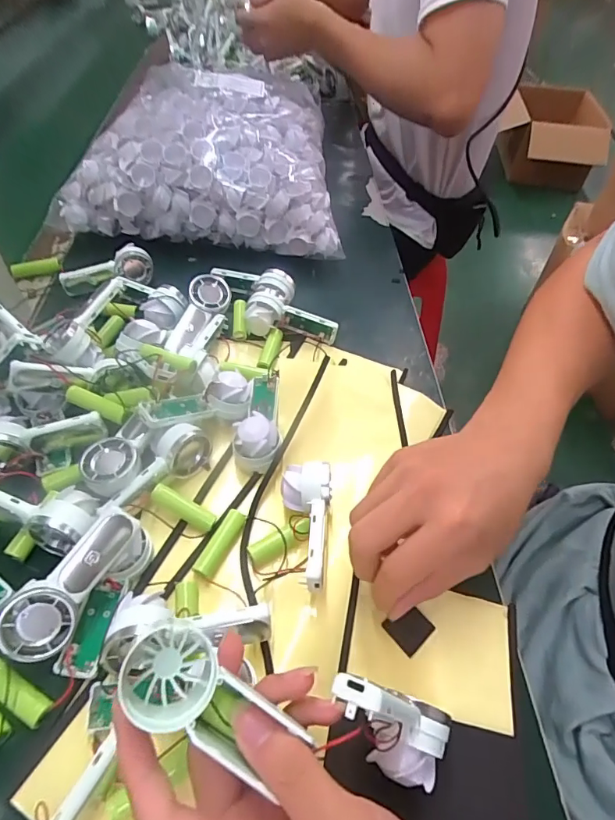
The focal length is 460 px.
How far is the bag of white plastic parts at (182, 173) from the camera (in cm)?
56.1
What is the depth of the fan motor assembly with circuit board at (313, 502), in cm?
32.0
